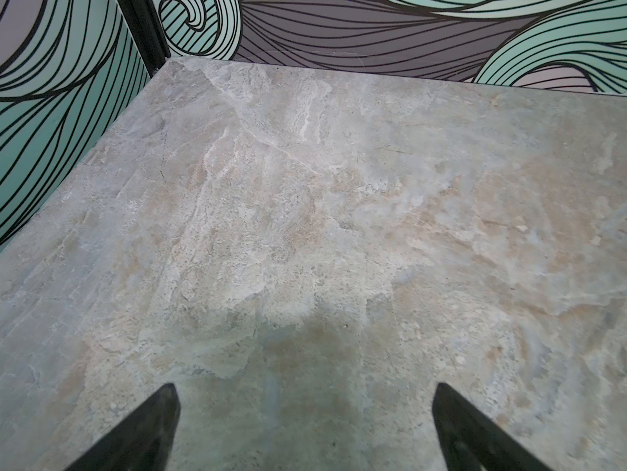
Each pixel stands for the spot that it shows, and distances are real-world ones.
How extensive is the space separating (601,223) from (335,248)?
220 mm

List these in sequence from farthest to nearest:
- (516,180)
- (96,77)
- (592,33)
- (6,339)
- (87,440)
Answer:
(592,33), (96,77), (516,180), (6,339), (87,440)

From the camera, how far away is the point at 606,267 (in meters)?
0.199

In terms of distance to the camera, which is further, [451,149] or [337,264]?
[451,149]

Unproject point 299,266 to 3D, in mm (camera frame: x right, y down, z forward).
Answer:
(-10, 21, 190)

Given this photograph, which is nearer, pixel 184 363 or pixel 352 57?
pixel 184 363

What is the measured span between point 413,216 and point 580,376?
13.4 cm

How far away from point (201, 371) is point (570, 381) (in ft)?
0.707

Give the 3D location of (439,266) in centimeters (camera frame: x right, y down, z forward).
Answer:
(9.2, 2.2, 19.4)

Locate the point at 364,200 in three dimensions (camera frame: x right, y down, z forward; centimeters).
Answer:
(4.3, -2.7, 22.7)

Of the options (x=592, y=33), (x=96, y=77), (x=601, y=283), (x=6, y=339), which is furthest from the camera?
(x=592, y=33)

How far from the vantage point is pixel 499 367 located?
0.158 m

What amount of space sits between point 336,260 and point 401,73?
12.22 inches

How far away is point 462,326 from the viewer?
17.1 cm

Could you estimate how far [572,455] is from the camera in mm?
136

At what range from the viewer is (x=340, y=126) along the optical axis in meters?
0.284

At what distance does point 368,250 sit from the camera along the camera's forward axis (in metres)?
0.200

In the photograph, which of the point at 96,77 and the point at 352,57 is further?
the point at 352,57

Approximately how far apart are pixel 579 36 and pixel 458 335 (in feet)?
1.303

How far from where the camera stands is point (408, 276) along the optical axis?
0.621 feet

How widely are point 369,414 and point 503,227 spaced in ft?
0.564

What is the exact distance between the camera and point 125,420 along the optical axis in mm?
70

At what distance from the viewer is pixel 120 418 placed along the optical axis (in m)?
0.136
